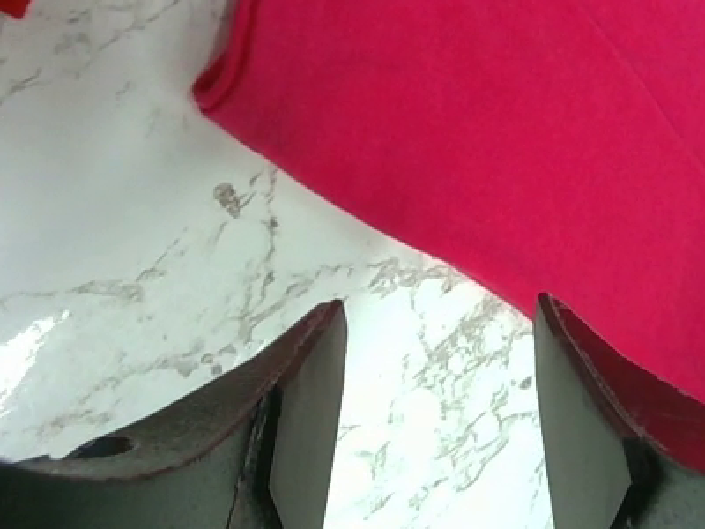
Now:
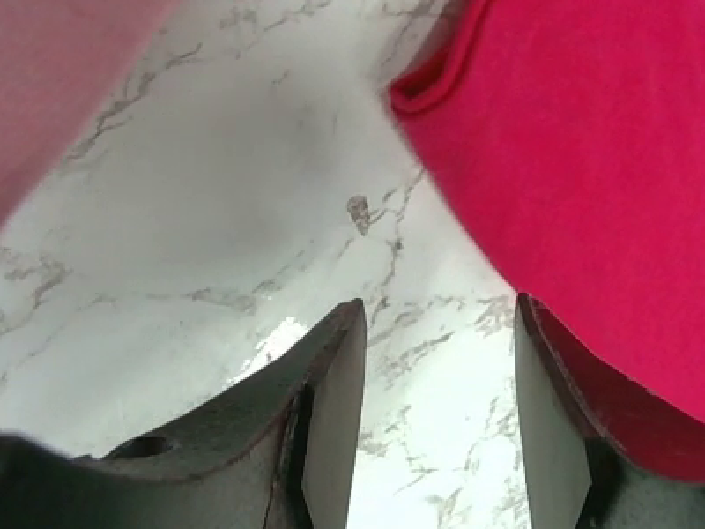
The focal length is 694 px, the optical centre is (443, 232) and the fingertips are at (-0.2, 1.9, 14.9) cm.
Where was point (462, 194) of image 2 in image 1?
[297, 164]
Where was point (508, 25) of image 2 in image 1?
[288, 0]
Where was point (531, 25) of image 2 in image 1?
out of view
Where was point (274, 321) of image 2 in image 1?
[163, 304]
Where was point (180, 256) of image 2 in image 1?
[58, 256]
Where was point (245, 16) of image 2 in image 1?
[78, 39]
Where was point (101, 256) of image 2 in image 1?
out of view
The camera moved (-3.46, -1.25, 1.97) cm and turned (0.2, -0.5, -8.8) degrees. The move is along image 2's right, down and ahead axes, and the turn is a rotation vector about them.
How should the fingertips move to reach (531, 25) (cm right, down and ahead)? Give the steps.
Same point in image 1: out of view, so can't triangulate
Estimated depth ≈ 18.1 cm
Right of the camera = (x - centre x) * depth / focal length = (531 - 443) * 18.1 / 694 = 2.3 cm
Down from the camera = (y - centre y) * depth / focal length = (25 - 232) * 18.1 / 694 = -5.4 cm
Offset = (right, down, depth) - fingertips = (2.3, -5.4, 18.1) - (-0.2, 1.9, 14.9) = (2.5, -7.3, 3.2) cm
Between the fingers? no
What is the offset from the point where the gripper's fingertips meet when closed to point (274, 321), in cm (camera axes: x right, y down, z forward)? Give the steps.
Same point in image 1: (163, 304)
Lens distortion: small
Without the rotation = (163, 304) rotated by (-0.2, 0.5, 8.8) degrees = (162, 263)
Shift in x = 162 - 274 = -112 px
Pixels from centre = 162 - 443 = -281 px
Depth = (focal length * move right - pixels from centre * move ahead) / shift = (694 * (-3.46) - (-281) * 1.97) / (-112) = (-2401.24 - (-553.57)) / (-112) = -1847.67 / (-112) = 16.5 cm
Right of the camera = (x - centre x) * depth / focal length = (274 - 443) * 16.5 / 694 = -4.0 cm
Down from the camera = (y - centre y) * depth / focal length = (321 - 232) * 16.5 / 694 = 2.1 cm
Offset = (right, down, depth) - fingertips = (-4.0, 2.1, 16.5) - (-0.2, 1.9, 14.9) = (-3.8, 0.2, 1.6) cm
Between the fingers? maybe
